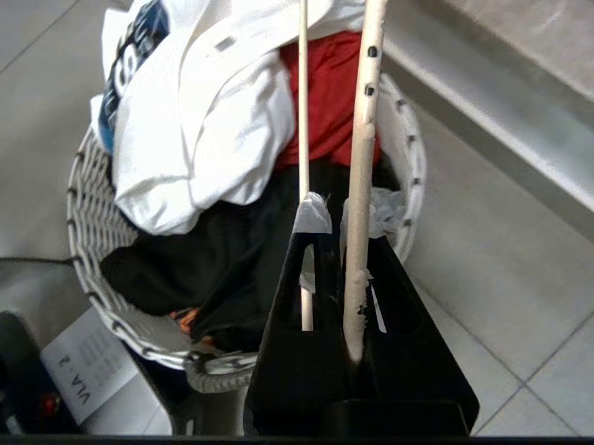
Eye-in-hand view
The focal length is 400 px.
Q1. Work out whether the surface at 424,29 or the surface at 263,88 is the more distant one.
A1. the surface at 424,29

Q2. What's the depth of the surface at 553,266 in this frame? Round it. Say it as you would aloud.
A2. sixty-two centimetres

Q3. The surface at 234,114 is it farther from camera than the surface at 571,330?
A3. nope

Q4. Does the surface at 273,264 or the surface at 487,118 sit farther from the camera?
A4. the surface at 487,118

